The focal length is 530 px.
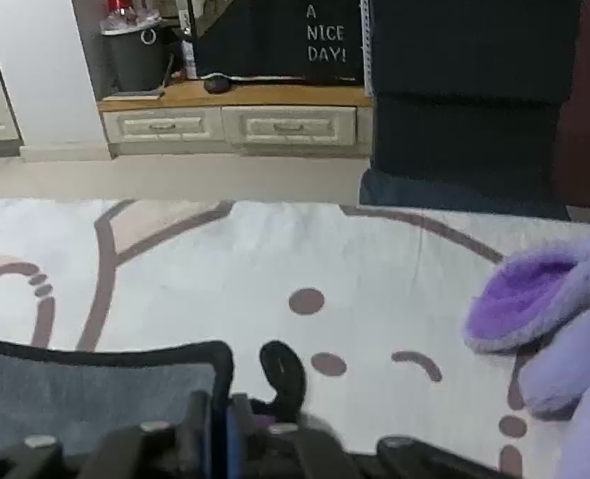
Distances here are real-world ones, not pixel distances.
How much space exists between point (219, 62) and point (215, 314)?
1736 millimetres

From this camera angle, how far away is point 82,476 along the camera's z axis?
0.070 m

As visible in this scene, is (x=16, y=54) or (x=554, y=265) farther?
(x=16, y=54)

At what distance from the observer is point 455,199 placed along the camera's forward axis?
917 millimetres

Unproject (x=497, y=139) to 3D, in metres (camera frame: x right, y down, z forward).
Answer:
(0.378, -0.188, 0.921)

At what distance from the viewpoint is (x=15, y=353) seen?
187 millimetres

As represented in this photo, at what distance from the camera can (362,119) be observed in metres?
1.801

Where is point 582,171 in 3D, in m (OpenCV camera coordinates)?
(0.938, -0.234, 1.524)

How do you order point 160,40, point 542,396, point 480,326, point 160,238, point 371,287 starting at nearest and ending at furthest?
point 542,396
point 480,326
point 371,287
point 160,238
point 160,40

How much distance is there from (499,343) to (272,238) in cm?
15.3

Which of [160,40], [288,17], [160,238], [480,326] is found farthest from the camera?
[160,40]

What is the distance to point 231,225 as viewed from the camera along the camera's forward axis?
1.126 ft

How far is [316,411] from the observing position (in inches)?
8.95

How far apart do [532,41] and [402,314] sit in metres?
0.744

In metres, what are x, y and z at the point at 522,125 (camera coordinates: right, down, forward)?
(0.426, -0.215, 0.901)

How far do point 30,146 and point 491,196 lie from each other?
189.7 centimetres

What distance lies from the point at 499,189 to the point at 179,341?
2.674 feet

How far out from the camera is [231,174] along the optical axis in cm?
186.4

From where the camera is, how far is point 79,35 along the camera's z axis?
5.687 ft

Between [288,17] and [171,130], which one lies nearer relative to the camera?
[288,17]

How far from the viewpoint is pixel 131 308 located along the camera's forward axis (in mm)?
285

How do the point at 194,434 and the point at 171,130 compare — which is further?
the point at 171,130

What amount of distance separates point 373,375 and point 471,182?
0.786 m
